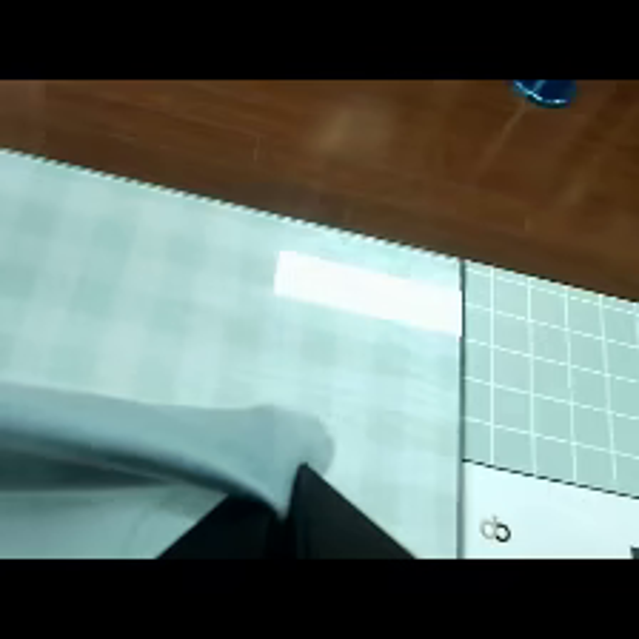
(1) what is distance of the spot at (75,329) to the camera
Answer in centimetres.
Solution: 64.0 centimetres.
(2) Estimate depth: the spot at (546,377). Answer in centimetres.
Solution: 72.1 centimetres.
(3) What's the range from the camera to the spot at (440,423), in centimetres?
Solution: 67.3 centimetres.
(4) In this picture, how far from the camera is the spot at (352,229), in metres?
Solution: 0.764 metres.
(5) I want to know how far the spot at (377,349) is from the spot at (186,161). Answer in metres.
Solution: 0.310 metres.
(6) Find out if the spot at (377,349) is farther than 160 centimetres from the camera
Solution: No.
